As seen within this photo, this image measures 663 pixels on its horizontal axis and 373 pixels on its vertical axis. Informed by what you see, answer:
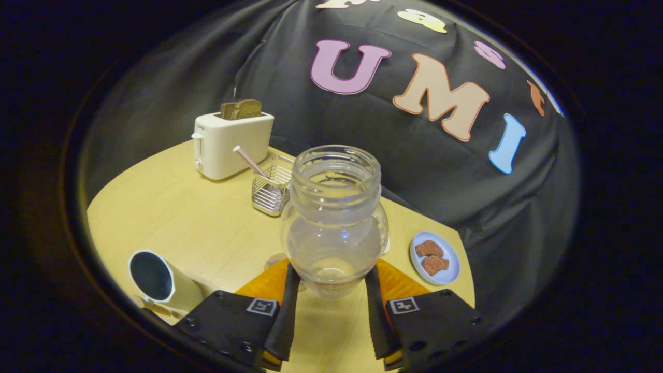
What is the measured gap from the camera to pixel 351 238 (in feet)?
0.264

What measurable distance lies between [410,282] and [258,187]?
1.078 feet

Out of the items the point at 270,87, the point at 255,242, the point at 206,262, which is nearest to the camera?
the point at 206,262

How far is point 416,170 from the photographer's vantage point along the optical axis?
2.002ft

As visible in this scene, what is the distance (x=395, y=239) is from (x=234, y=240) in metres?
0.362

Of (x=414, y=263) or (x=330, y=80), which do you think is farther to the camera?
(x=330, y=80)

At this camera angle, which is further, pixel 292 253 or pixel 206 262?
pixel 206 262

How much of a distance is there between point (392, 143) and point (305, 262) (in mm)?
624

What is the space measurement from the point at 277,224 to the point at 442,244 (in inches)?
18.07

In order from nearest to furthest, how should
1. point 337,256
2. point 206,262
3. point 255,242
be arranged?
point 337,256
point 206,262
point 255,242

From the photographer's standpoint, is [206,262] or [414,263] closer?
[206,262]

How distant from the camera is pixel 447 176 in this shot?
56.2 centimetres

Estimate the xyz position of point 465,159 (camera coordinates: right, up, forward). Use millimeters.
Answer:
(494, 147, 499)

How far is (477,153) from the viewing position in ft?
1.520

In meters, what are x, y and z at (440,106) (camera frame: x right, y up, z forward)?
(0.374, 0.353, 0.446)

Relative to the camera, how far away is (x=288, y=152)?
2.574 ft

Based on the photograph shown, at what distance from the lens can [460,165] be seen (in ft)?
1.705

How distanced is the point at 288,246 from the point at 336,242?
3.0 cm

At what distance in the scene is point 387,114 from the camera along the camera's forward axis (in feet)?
1.804

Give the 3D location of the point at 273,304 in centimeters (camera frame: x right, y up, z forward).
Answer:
(-3.3, -6.7, 6.6)

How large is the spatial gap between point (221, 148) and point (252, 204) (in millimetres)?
167

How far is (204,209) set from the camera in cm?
28.4

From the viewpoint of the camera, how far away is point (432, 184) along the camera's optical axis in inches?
23.87
